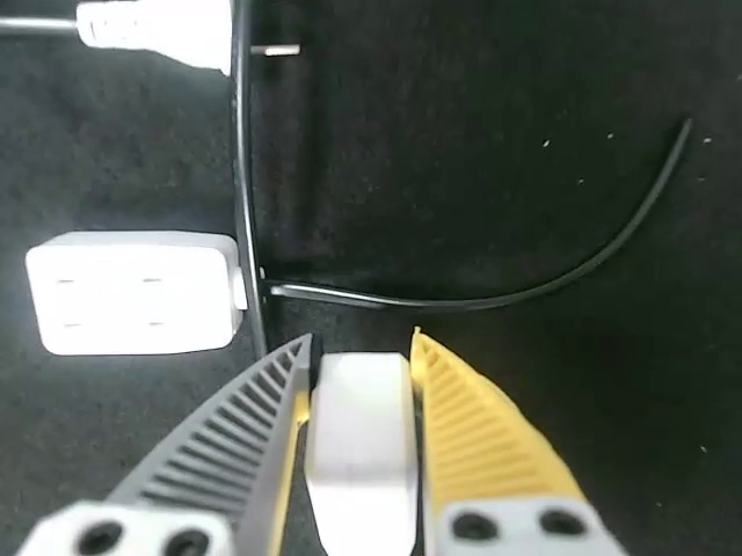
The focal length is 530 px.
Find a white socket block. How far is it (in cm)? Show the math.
Location: (133, 293)
Edges: (32, 294), (244, 291)
Span in pixels = √((244 - 32)² + (294 - 291)²) = 212 px
Actual span ≈ 5.3 cm
Distance from the camera = focal length × actual span / span in pixels = 530 × 5.3 / 212 = 13.2 cm
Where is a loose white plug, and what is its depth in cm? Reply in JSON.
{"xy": [164, 28], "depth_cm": 12.5}
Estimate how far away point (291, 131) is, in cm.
14.2
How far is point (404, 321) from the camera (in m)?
0.155
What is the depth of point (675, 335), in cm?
15.4
